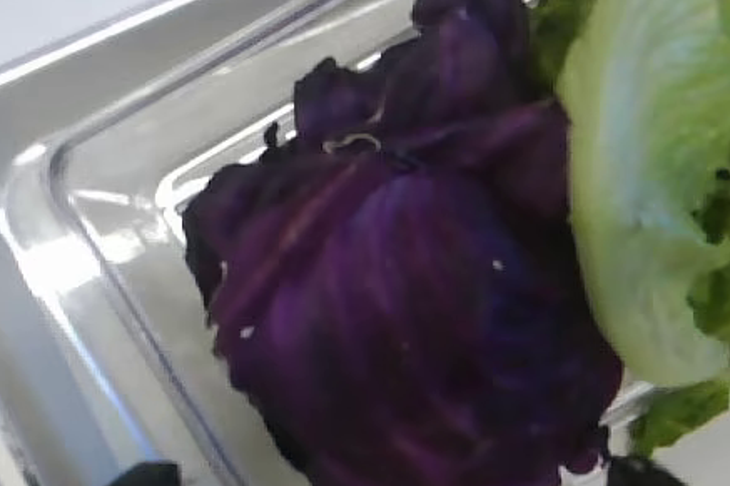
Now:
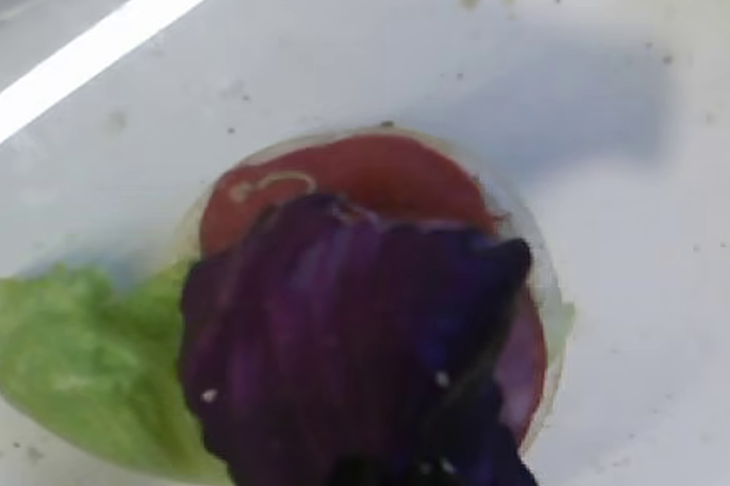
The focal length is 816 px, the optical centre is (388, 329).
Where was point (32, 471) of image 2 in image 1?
out of view
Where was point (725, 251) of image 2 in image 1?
out of view
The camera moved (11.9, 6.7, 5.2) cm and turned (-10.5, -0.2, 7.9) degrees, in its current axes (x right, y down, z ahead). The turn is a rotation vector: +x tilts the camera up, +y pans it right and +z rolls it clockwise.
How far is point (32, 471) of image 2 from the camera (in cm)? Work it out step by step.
Same point in image 1: out of view, so can't triangulate
Depth ≈ 19.5 cm
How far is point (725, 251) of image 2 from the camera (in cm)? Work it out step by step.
Same point in image 1: out of view, so can't triangulate
Depth ≈ 19.3 cm
